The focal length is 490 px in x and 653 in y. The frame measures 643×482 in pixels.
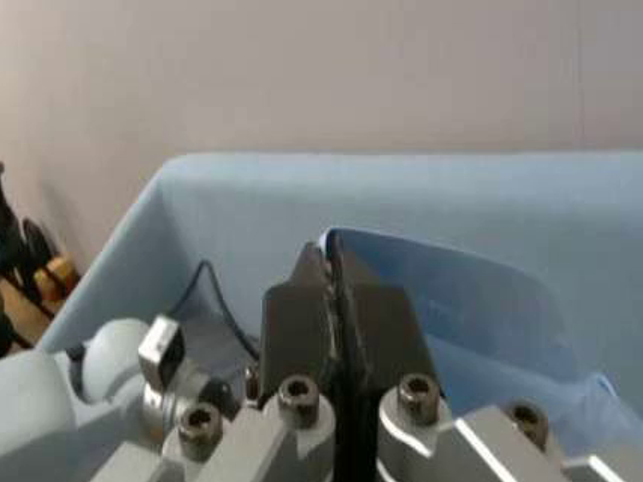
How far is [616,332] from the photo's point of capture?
667mm

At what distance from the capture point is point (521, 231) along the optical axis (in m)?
0.715

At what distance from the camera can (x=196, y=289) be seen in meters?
1.475

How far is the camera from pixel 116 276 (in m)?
1.360

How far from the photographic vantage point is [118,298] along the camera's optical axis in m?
1.363

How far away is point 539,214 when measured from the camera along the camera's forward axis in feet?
2.281

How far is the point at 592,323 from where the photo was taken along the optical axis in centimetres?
68.7

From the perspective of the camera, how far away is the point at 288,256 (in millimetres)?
1109

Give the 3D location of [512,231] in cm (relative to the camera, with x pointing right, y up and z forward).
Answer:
(26.8, 0.9, 72.4)

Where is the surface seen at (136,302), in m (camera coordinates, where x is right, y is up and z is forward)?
(-0.542, -0.133, 1.394)

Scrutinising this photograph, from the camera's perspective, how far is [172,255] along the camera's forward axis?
1463mm
